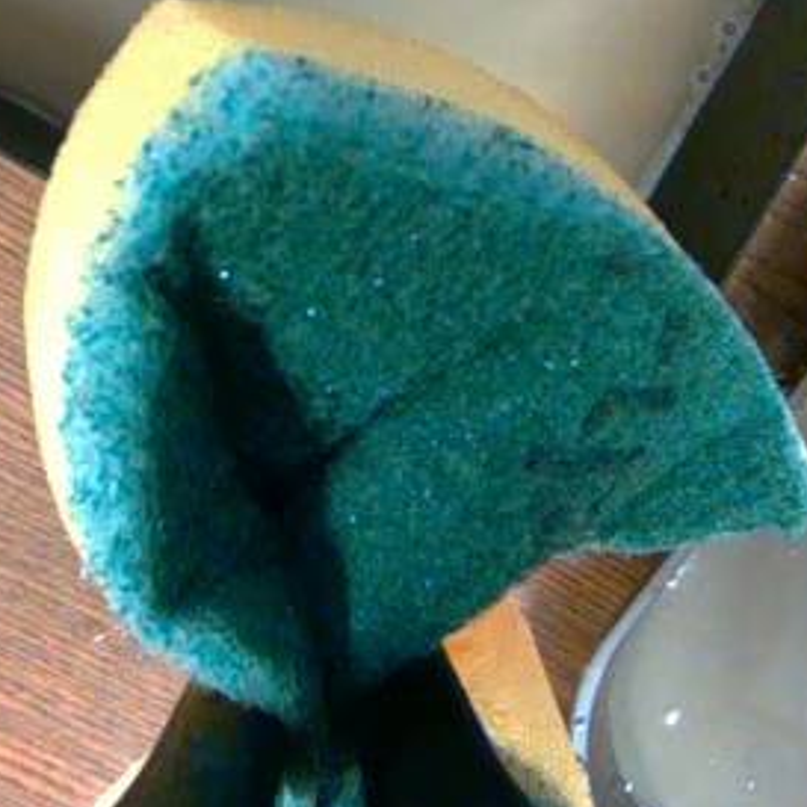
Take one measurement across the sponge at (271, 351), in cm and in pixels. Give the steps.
True size ≈ 4.6 cm
Edges: (41, 445), (641, 201)
Size in pixels = √((641 − 41)² + (445 − 201)²) = 648 px
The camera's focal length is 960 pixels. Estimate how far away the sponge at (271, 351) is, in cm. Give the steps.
Distance from the camera = focal length × true size / size in pixels = 960 × 4.6 / 648 = 6.8 cm
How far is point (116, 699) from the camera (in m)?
0.205
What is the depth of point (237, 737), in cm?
6.4
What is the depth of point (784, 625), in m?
0.214
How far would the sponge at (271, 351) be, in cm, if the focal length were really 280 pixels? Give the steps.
Distance from the camera = focal length × true size / size in pixels = 280 × 4.6 / 648 = 2.0 cm
